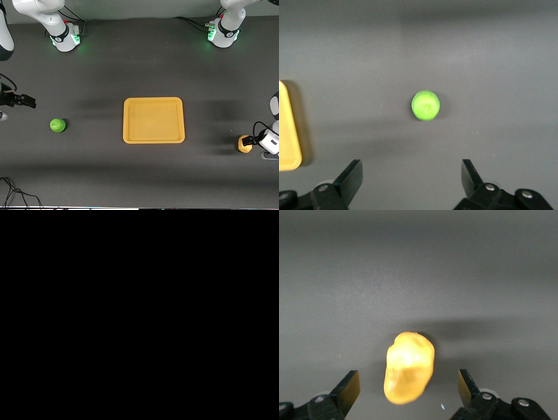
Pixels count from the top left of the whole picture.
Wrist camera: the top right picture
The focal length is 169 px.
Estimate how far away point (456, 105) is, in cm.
48.3
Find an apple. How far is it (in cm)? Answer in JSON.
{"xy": [426, 106], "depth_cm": 42.1}
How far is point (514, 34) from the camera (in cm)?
45.0
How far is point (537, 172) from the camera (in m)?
0.517
